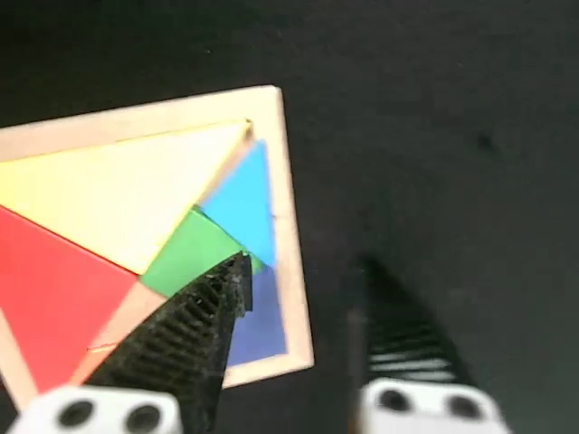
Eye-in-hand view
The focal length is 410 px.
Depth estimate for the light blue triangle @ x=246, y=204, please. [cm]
The depth is 16.2 cm.
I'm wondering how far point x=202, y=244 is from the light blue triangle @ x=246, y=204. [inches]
Somewhere around 0.9 in.
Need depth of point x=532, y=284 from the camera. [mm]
212 mm from the camera.
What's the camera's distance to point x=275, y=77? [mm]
Point x=275, y=77 sits about 151 mm away.
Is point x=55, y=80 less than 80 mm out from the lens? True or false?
False.
